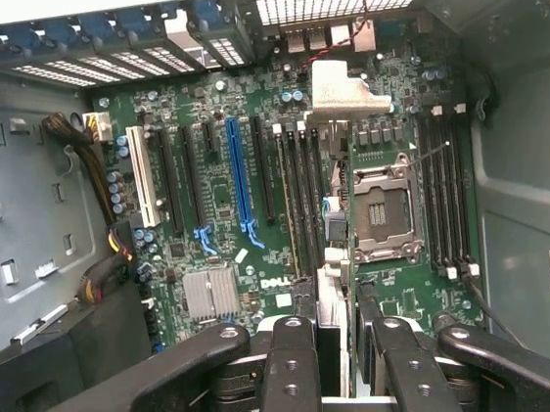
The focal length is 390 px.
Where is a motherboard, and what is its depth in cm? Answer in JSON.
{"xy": [216, 158], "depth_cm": 33.5}
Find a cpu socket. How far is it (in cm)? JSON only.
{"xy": [388, 221], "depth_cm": 34.5}
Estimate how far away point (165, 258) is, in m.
0.34
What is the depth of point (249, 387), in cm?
9.8
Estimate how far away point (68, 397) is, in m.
0.23
